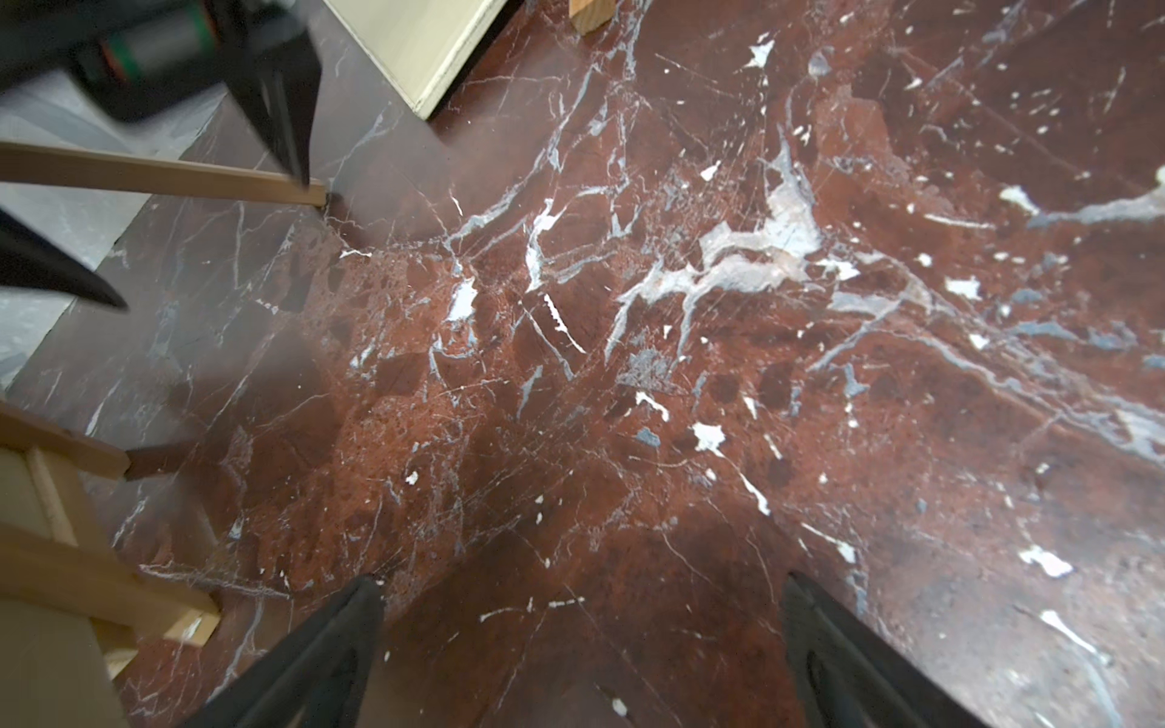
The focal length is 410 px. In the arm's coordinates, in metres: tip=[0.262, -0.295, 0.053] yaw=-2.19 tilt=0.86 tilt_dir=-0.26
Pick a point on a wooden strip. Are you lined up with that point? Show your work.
Wooden strip: at (99, 178)
Going straight down, the gripper lands at: (633, 566)
Offset right in the image: about -0.234 m
Offset up in the image: about 0.159 m
Image right, in the arm's axes = (cos(yaw), sin(yaw)) = (cos(-2.19), sin(-2.19)) = (-0.580, -0.814)
Image up, in the arm's axes = (-sin(yaw), cos(yaw)) = (0.814, -0.580)
Move = offset right * image right + offset up * image up = -0.234 * (-0.580, -0.814) + 0.159 * (0.814, -0.580) = (0.265, 0.098) m
New position = tip + move = (0.262, -0.295) + (0.265, 0.098) = (0.527, -0.197) m
Distance to move = sqrt(0.265^2 + 0.098^2) = 0.283 m
Lined up (within 0.02 m)? 0.283 >= 0.02, so no
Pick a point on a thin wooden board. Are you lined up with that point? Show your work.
Thin wooden board: at (418, 39)
Going straight down, the gripper lands at: (633, 566)
Offset right in the image: about -0.108 m
Offset up in the image: about 0.257 m
Image right, in the arm's axes = (cos(yaw), sin(yaw)) = (cos(-2.19), sin(-2.19)) = (-0.580, -0.814)
Image up, in the arm's axes = (-sin(yaw), cos(yaw)) = (0.814, -0.580)
Move = offset right * image right + offset up * image up = -0.108 * (-0.580, -0.814) + 0.257 * (0.814, -0.580) = (0.272, -0.061) m
New position = tip + move = (0.262, -0.295) + (0.272, -0.061) = (0.534, -0.356) m
Distance to move = sqrt(0.272^2 + (-0.061)^2) = 0.279 m
Lined up (within 0.02 m)? 0.279 >= 0.02, so no
